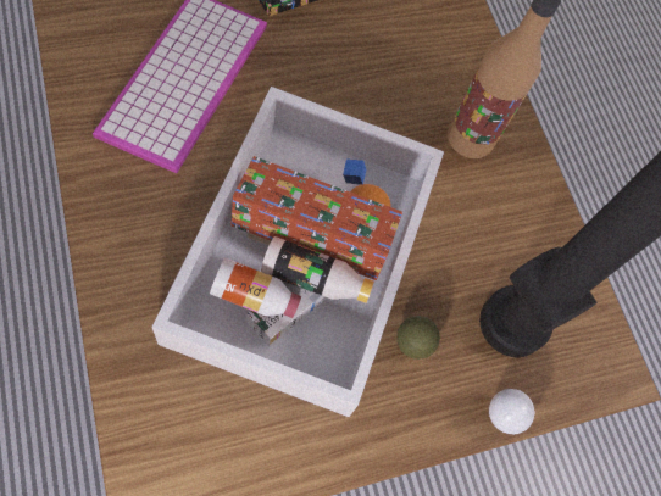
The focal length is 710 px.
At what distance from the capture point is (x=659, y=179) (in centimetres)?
58.2

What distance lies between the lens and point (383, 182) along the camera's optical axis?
1042 mm

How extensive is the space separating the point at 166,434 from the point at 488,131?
1.971 ft

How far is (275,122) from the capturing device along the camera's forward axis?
1050 mm

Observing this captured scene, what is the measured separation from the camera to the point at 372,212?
892mm

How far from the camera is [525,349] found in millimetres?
929

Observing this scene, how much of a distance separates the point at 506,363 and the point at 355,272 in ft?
0.820

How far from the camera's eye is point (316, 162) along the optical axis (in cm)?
104.2

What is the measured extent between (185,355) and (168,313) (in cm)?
8.3

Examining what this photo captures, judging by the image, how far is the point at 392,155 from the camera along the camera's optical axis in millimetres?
1019

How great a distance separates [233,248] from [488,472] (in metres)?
0.910

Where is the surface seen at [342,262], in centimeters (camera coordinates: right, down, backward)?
(1.5, 1.9, -89.3)

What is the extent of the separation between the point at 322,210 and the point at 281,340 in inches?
7.18

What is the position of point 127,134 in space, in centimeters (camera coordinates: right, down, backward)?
(-28.7, -16.0, -100.8)

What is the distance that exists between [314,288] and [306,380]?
0.119 m

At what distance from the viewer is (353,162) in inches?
38.33

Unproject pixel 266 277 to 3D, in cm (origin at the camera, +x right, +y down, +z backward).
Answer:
(-7.9, 3.6, -87.1)

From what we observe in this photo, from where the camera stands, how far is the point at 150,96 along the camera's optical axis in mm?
1036
